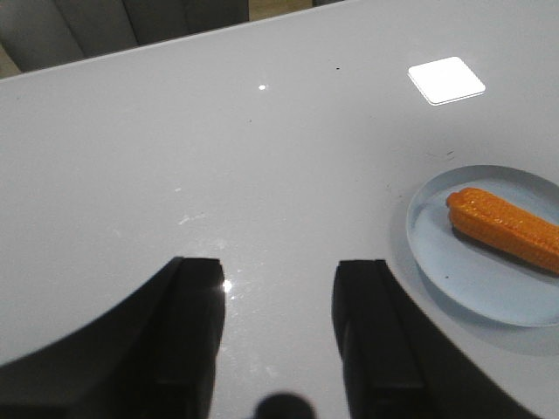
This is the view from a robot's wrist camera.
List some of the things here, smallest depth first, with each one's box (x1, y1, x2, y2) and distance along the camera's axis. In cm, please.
light blue plate: [406, 166, 559, 326], 41.0 cm
white square tag: [408, 57, 486, 106], 60.9 cm

